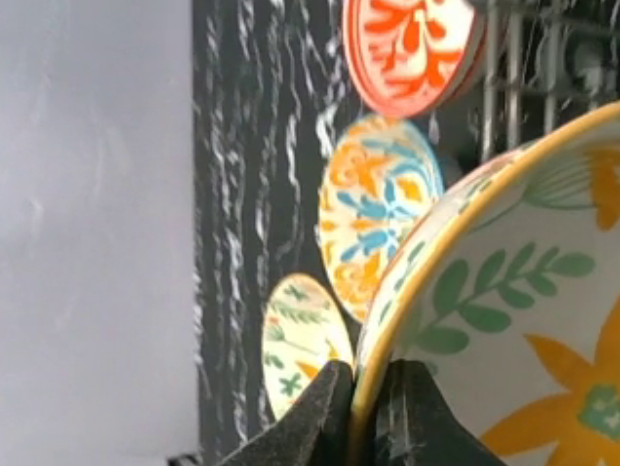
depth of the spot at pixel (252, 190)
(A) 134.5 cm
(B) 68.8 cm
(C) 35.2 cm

(B) 68.8 cm

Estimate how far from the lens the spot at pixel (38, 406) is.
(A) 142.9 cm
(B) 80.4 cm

(B) 80.4 cm

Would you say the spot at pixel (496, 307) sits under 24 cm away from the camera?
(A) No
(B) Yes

(B) Yes

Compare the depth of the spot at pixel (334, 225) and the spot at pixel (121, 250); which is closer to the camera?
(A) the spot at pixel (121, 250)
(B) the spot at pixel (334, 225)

(B) the spot at pixel (334, 225)

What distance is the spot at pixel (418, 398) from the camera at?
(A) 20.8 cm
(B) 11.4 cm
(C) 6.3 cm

(B) 11.4 cm

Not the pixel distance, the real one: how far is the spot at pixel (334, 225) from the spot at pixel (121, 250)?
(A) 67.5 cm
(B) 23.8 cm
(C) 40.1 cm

(C) 40.1 cm

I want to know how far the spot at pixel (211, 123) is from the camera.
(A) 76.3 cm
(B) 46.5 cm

(A) 76.3 cm

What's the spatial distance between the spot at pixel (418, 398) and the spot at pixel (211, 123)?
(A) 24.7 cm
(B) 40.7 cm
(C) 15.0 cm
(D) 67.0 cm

(D) 67.0 cm

